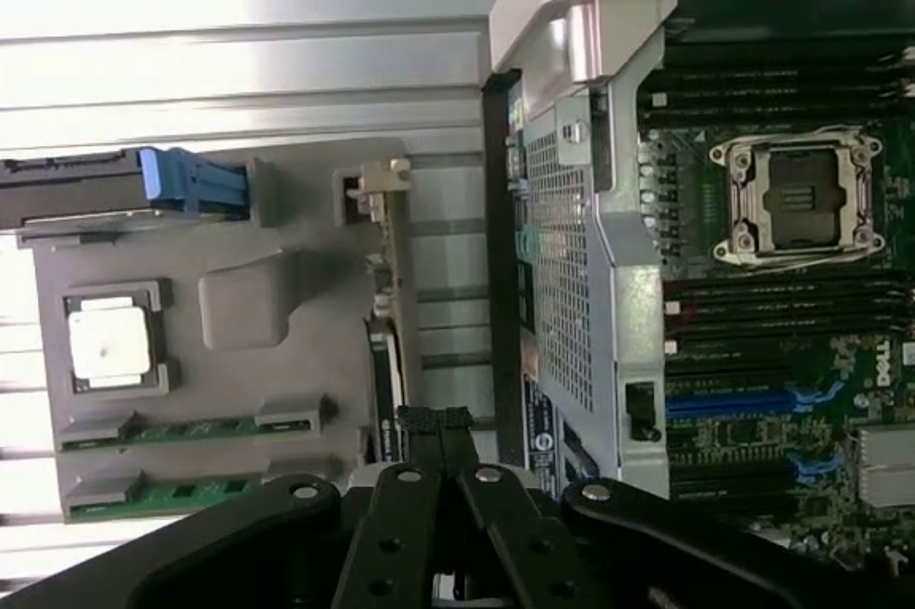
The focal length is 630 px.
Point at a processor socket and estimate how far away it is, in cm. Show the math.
Position in the image: (801, 188)
Endpoints: (729, 200), (870, 196)
Apparent size = sqrt((870 - 729)^2 + (200 - 196)^2) = 141 px
Actual size: about 8.3 cm
Distance from the camera = focal length * actual size / apparent size = 630 * 8.3 / 141 = 37.1 cm
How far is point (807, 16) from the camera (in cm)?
31.5
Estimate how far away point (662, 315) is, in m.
0.20
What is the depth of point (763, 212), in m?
0.35
